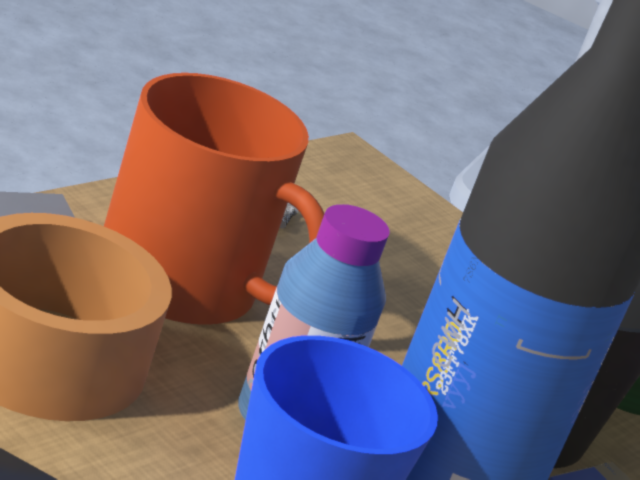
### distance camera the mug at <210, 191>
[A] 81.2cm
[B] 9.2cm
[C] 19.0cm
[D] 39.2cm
A

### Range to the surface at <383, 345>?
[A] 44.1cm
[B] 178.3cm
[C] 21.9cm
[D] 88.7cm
D

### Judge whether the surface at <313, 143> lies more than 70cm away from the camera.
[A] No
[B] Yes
B

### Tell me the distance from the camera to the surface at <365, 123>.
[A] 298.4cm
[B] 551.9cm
A

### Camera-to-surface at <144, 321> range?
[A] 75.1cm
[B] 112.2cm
A

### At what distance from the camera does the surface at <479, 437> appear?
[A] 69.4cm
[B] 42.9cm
A

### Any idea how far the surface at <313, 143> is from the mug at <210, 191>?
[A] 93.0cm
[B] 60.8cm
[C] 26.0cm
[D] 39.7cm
C

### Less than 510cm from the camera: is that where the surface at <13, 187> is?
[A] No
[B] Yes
B

